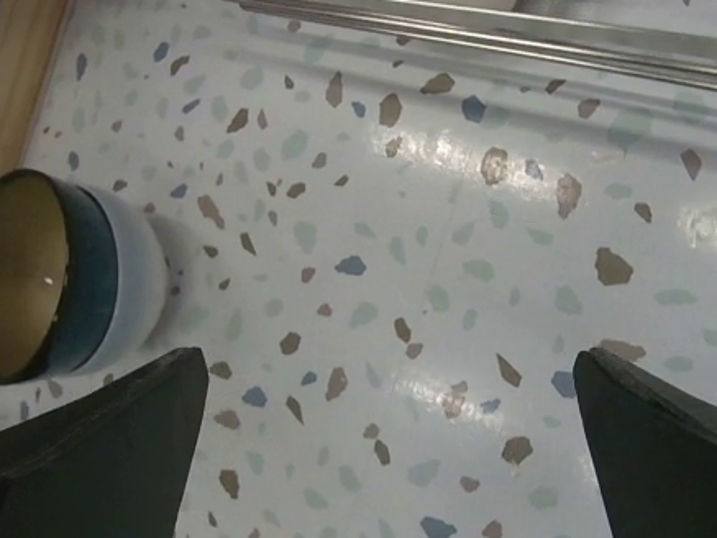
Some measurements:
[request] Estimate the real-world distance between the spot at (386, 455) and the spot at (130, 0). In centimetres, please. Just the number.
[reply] 37.5
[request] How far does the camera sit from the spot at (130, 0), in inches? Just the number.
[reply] 19.0
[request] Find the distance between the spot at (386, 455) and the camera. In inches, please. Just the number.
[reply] 13.5
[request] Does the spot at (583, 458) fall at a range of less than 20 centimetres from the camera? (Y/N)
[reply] N
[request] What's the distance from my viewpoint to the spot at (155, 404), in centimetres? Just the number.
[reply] 12.2
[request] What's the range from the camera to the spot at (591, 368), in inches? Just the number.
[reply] 5.4
